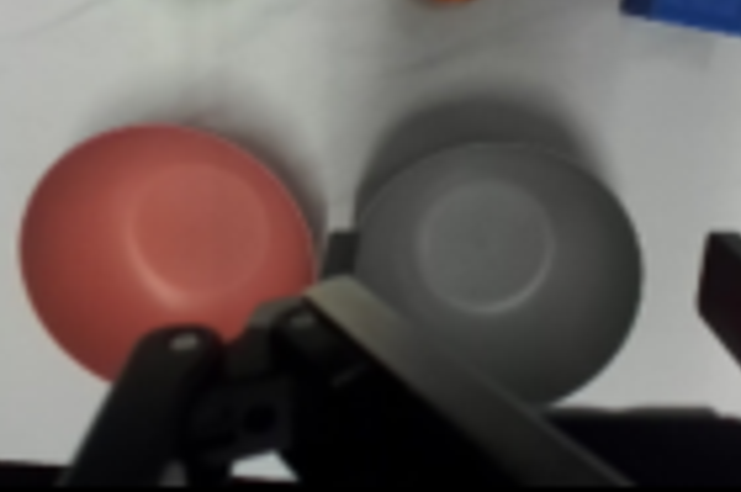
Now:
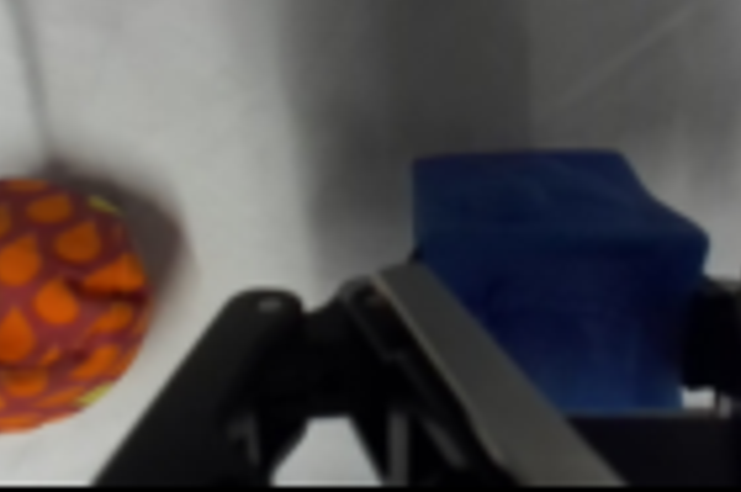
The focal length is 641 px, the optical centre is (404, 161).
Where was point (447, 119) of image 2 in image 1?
out of view
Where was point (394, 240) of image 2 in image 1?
out of view
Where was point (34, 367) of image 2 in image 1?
out of view
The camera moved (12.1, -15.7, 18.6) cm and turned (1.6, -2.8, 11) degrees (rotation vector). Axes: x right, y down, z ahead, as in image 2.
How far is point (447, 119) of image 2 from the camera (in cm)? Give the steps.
Same point in image 1: out of view, so can't triangulate
Depth ≈ 18.6 cm
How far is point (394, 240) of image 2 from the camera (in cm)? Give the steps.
Same point in image 1: out of view, so can't triangulate
Depth ≈ 19.4 cm
